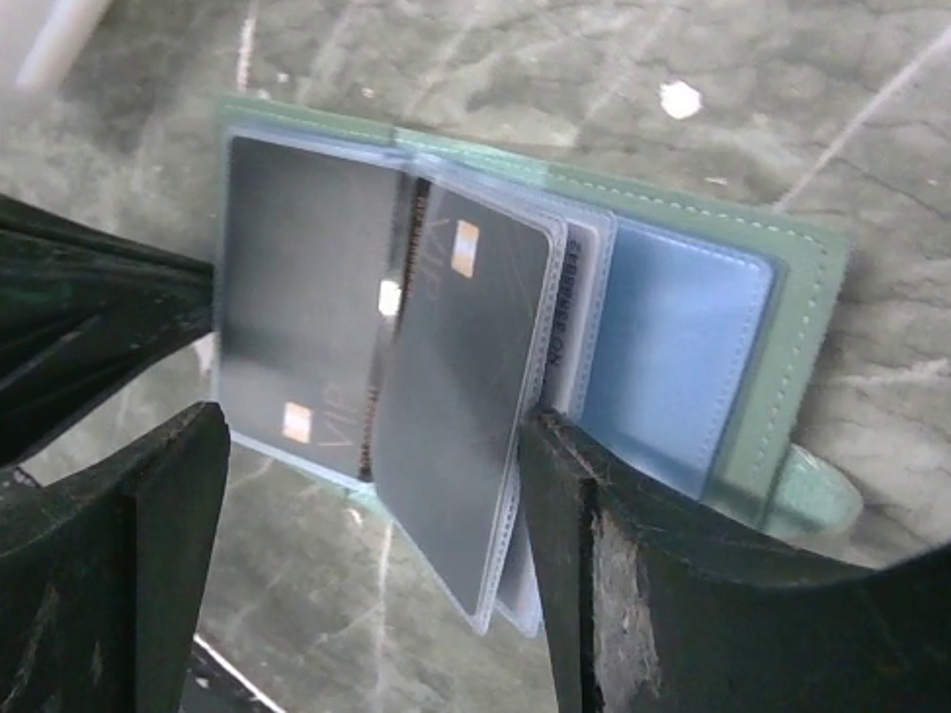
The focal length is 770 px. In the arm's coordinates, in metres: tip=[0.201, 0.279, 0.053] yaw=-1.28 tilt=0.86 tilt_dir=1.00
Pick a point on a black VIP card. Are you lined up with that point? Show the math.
Black VIP card: at (461, 376)
Going straight down, the gripper lands at: (453, 381)
Error right in the image ≈ 0.002 m
Error up in the image ≈ 0.002 m
Image right, in the arm's axes = (cos(yaw), sin(yaw)) = (cos(-1.28), sin(-1.28)) = (0.287, -0.958)
Image up, in the arm's axes = (-sin(yaw), cos(yaw)) = (0.958, 0.287)
Move = error right * image right + error up * image up = 0.002 * (0.287, -0.958) + 0.002 * (0.958, 0.287) = (0.002, -0.001) m
New position = tip + move = (0.201, 0.279) + (0.002, -0.001) = (0.203, 0.278) m
Distance to move = sqrt(0.002^2 + (-0.001)^2) = 0.002 m
Lined up (within 0.02 m)? 0.002 < 0.02, so yes
